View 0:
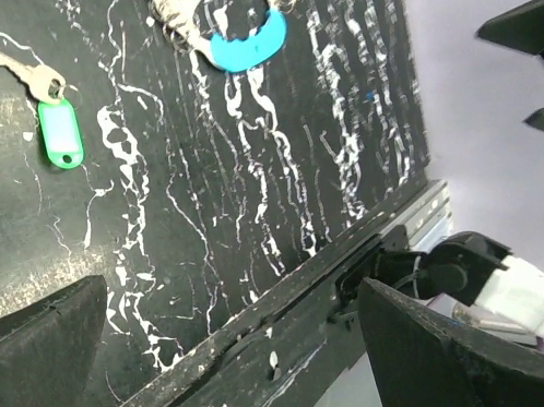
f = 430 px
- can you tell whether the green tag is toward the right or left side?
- Left.
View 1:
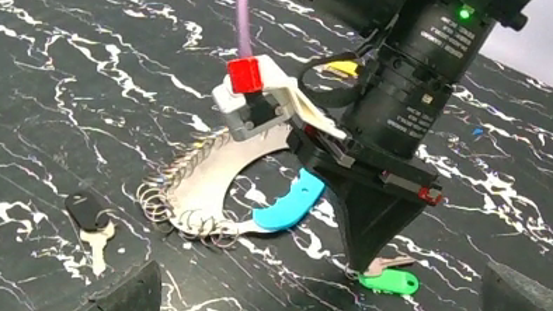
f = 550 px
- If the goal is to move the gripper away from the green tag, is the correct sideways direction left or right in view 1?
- Left.
